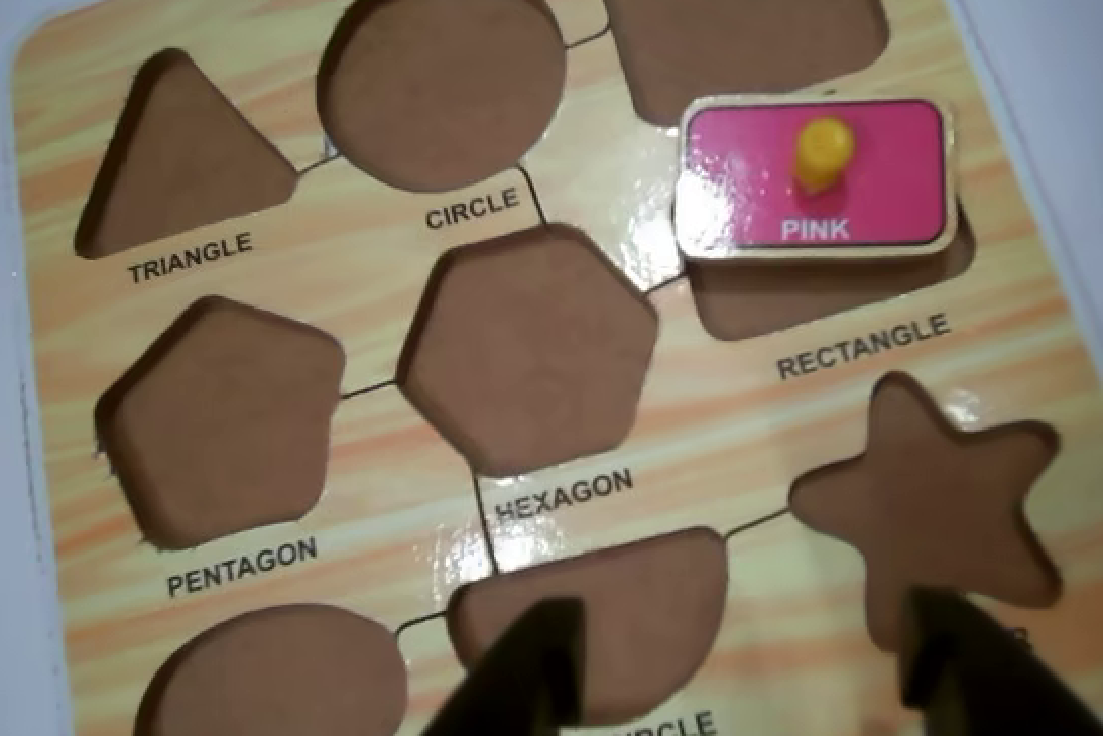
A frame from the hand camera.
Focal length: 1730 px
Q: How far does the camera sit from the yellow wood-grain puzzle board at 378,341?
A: 18.0 inches
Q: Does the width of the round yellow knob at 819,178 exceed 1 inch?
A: no
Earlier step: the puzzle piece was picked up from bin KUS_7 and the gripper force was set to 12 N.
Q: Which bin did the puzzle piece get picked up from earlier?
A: Bin KUS_7
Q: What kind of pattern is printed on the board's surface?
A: It has a streaky wood-grain pattern in pale yellow and orange.
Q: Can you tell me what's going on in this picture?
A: A gripper is held over a wooden shape puzzle board with mostly empty cutouts, and a pink rectangular piece rests askew over one of them.
